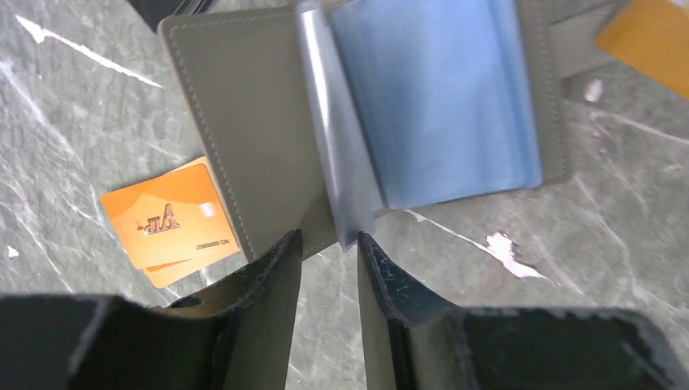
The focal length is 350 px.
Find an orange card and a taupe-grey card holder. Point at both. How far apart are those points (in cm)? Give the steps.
Orange card: pixel (166, 213), depth ≈ 21.4 cm
Taupe-grey card holder: pixel (233, 49), depth ≈ 12.1 cm
Offset in the image plane ≈ 9.3 cm
Depth offset = 21.4 - 12.1 = 9.3 cm
Distance = sqrt(offset in the image plane^2 + depth offset^2) = sqrt(9.3^2 + 9.3^2) = 13.2 cm
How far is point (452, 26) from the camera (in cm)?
14.0
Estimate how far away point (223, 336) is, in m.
0.053
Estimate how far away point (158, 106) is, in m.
0.200
